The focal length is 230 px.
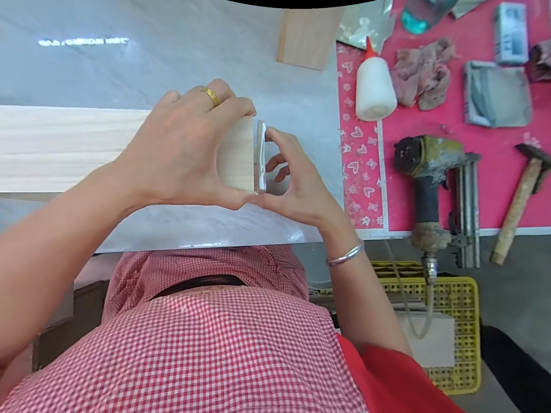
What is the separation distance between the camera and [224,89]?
0.228m

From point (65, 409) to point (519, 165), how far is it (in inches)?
29.05

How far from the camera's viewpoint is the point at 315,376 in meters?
0.174

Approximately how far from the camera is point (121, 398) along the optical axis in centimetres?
14.6

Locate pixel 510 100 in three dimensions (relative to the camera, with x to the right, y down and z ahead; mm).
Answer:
(456, -205, 454)

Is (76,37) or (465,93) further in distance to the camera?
(465,93)

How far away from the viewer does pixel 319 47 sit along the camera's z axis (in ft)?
1.281

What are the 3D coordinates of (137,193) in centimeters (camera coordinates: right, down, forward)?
(-11.6, -1.1, 19.7)

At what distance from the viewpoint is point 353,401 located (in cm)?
16.9

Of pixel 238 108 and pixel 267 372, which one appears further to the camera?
pixel 238 108

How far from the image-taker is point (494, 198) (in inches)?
19.64

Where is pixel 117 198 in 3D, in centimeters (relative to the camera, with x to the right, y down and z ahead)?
(-13.1, -0.7, 19.3)

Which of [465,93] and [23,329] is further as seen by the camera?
[465,93]

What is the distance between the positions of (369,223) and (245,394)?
1.129ft

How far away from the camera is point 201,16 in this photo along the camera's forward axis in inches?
16.05

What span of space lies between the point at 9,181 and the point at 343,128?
0.464 meters

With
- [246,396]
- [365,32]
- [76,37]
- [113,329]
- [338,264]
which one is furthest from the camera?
[365,32]

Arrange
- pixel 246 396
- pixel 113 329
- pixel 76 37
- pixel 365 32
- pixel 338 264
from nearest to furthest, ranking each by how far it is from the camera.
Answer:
1. pixel 246 396
2. pixel 113 329
3. pixel 338 264
4. pixel 76 37
5. pixel 365 32

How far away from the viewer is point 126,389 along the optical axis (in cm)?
15.1

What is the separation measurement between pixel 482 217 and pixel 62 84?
2.756ft

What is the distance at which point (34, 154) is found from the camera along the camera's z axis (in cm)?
24.3

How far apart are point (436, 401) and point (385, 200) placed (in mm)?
296

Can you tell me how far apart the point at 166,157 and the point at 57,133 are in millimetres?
144
